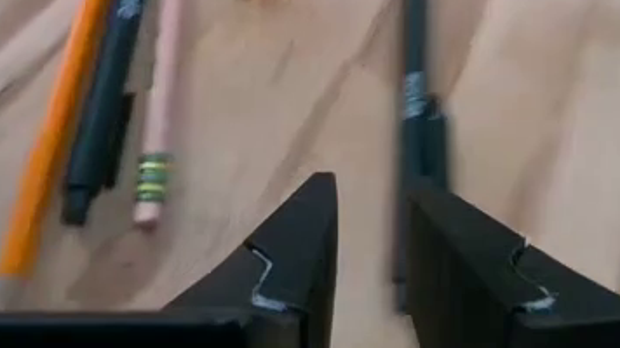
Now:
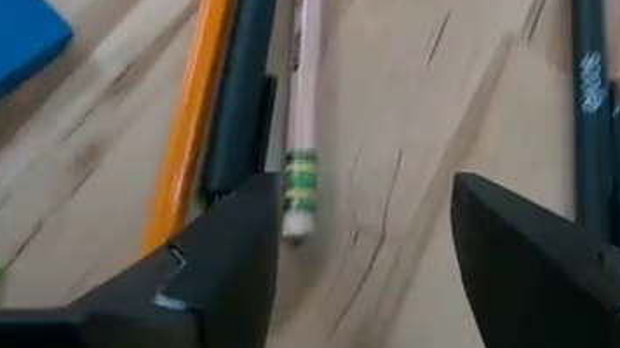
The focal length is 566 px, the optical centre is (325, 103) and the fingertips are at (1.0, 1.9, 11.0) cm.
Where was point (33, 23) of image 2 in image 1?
out of view
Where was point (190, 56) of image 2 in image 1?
[57, 78]
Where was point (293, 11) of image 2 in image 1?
[152, 41]
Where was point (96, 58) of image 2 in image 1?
out of view
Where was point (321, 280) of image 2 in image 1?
[168, 260]
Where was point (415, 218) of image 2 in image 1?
[256, 210]
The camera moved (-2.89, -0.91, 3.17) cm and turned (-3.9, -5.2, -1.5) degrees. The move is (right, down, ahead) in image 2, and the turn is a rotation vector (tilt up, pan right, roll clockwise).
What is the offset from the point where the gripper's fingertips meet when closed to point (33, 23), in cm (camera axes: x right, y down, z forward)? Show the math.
In image 1: out of view, so can't triangulate
Depth ~ 12.7 cm
Right of the camera = (x - centre x) * depth / focal length = (33 - 325) * 12.7 / 566 = -6.6 cm
Down from the camera = (y - centre y) * depth / focal length = (23 - 103) * 12.7 / 566 = -1.8 cm
From the fingertips = (right, down, depth) - fingertips = (-6.6, -1.8, 12.7) - (1.0, 1.9, 11.0) = (-7.6, -3.7, 1.7) cm
Between the fingers? no
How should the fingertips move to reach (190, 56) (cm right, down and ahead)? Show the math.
In image 1: (57, 78)
Lens distortion: small
Without the rotation = (57, 78) rotated by (3.9, 5.2, 1.5) degrees = (117, 35)
Shift in x = 117 - 190 = -73 px
Pixels from centre = 117 - 325 = -208 px
Depth = (focal length * move right - pixels from centre * move ahead) / shift = (566 * (-2.89) - (-208) * 3.17) / (-73) = (-1635.74 - (-659.36)) / (-73) = -976.38 / (-73) = 13.4 cm
Right of the camera = (x - centre x) * depth / focal length = (190 - 325) * 13.4 / 566 = -3.2 cm
Down from the camera = (y - centre y) * depth / focal length = (56 - 103) * 13.4 / 566 = -1.1 cm
From the fingertips = (right, down, depth) - fingertips = (-3.2, -1.1, 13.4) - (1.0, 1.9, 11.0) = (-4.2, -3.0, 2.4) cm
Between the fingers? no
